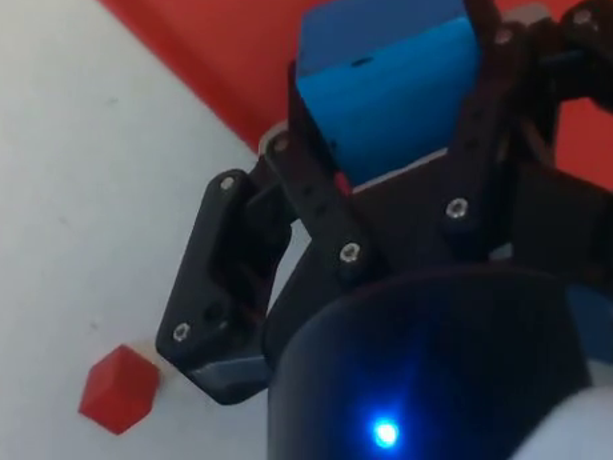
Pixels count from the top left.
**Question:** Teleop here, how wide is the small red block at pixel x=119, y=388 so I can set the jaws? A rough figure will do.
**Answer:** 4cm

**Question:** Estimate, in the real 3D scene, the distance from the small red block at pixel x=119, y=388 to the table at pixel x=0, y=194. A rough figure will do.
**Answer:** 12cm

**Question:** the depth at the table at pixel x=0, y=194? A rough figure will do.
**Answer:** 40cm

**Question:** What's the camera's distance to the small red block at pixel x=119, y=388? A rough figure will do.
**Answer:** 42cm

